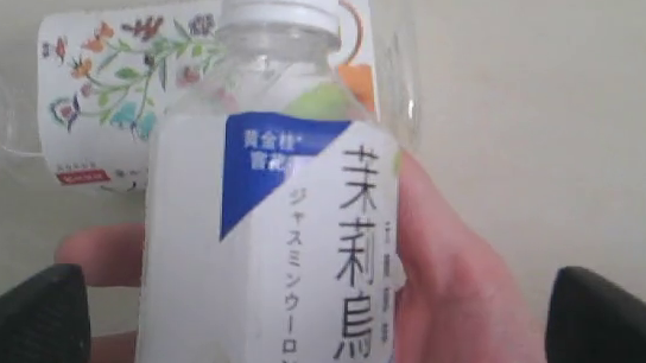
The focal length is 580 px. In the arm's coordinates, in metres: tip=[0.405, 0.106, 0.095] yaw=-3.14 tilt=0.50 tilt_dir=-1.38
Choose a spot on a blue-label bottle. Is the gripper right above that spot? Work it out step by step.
Blue-label bottle: at (285, 241)
Spot straight below the gripper: (325, 310)
Error right in the image ≈ -0.006 m
Error up in the image ≈ 0.014 m
Image right, in the arm's axes = (cos(yaw), sin(yaw)) = (cos(-3.14), sin(-3.14)) = (-1.000, -0.002)
Image up, in the arm's axes = (-sin(yaw), cos(yaw)) = (0.002, -1.000)
Move = error right × image right + error up × image up = -0.006 × (-1.000, -0.002) + 0.014 × (0.002, -1.000) = (0.006, -0.014) m
New position = tip + move = (0.405, 0.106) + (0.006, -0.014) = (0.411, 0.092) m
Length of the move = √(0.006² + (-0.014)²) = 0.015 m
Lined up (within 0.02 m)? 0.015 < 0.02, so yes
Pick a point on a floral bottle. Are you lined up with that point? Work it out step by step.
Floral bottle: at (119, 86)
Spot straight below the gripper: (325, 310)
Error right in the image ≈ -0.073 m
Error up in the image ≈ 0.062 m
Image right, in the arm's axes = (cos(yaw), sin(yaw)) = (cos(-3.14), sin(-3.14)) = (-1.000, -0.002)
Image up, in the arm's axes = (-sin(yaw), cos(yaw)) = (0.002, -1.000)
Move = error right × image right + error up × image up = -0.073 × (-1.000, -0.002) + 0.062 × (0.002, -1.000) = (0.073, -0.062) m
New position = tip + move = (0.405, 0.106) + (0.073, -0.062) = (0.478, 0.044) m
Length of the move = √(0.073² + (-0.062)²) = 0.096 m
Lined up (within 0.02 m)? 0.096 ≥ 0.02, so no
